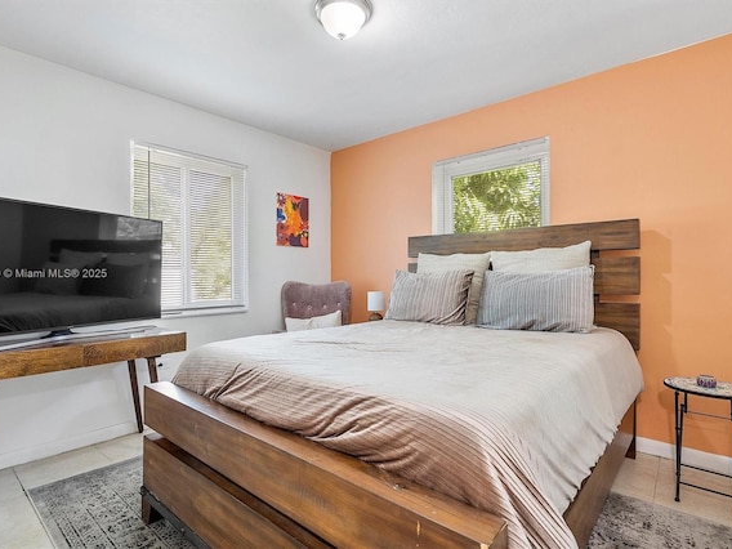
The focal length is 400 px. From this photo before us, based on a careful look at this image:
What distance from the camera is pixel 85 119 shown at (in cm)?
264

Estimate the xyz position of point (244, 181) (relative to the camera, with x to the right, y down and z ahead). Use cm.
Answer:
(-109, -84, 356)

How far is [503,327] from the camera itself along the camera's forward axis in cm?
248

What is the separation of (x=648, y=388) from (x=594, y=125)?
68.9 inches

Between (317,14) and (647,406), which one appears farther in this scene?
(647,406)

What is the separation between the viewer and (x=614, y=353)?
2.08 metres

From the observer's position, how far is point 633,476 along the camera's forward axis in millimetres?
2280

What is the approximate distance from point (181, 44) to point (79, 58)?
72 centimetres

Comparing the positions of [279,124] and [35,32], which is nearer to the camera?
[35,32]

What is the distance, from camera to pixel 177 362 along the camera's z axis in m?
3.14

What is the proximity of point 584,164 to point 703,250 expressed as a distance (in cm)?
88

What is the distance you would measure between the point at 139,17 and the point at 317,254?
8.39 ft

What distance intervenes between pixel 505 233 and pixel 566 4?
1.45 m

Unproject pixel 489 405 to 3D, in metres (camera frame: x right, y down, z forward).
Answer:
(0.32, 0.34, 1.06)

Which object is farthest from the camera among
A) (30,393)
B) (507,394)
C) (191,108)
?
(191,108)

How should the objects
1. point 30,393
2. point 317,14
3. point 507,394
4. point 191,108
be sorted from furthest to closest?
1. point 191,108
2. point 30,393
3. point 317,14
4. point 507,394

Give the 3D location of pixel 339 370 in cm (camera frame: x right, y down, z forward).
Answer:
(-10, 34, 143)

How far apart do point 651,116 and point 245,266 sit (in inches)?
124

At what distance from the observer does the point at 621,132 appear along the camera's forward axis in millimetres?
2662

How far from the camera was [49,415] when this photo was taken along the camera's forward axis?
8.06 ft

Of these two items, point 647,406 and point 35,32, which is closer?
point 35,32

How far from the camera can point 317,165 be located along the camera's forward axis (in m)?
4.28

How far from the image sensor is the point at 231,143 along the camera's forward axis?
3.48 metres
